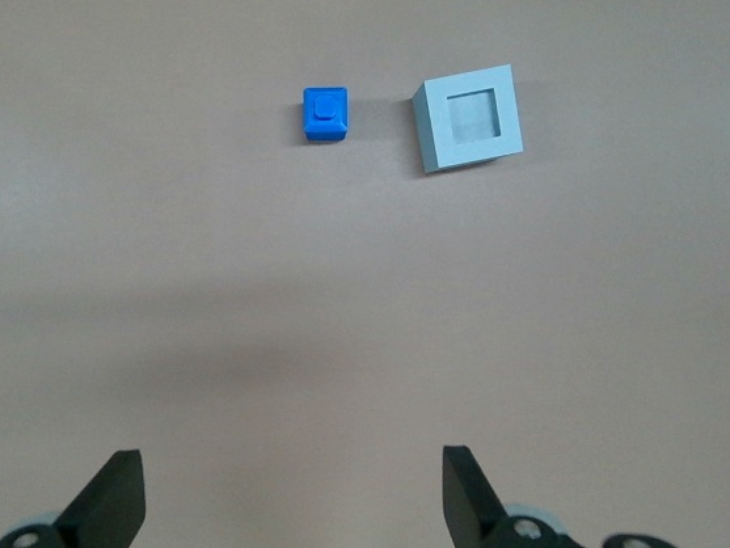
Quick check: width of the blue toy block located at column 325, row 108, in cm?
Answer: 4.6
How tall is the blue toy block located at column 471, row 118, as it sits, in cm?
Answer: 8.0
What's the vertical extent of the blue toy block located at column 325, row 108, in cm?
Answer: 6.6
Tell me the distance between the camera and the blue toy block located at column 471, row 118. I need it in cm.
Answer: 52.5
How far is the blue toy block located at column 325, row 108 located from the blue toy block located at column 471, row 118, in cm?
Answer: 15.2
